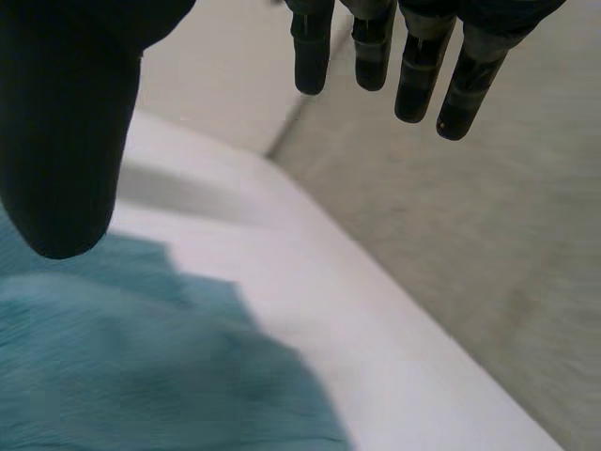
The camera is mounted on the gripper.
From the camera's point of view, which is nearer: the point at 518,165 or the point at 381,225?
The point at 518,165
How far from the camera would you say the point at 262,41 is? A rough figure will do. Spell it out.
Seven hundred eight millimetres
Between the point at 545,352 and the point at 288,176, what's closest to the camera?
The point at 545,352
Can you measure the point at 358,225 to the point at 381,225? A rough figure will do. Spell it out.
Fifty-one millimetres
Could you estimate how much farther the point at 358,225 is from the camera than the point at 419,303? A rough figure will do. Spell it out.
One hundred two millimetres
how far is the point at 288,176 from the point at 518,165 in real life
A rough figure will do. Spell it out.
Four hundred sixty-seven millimetres
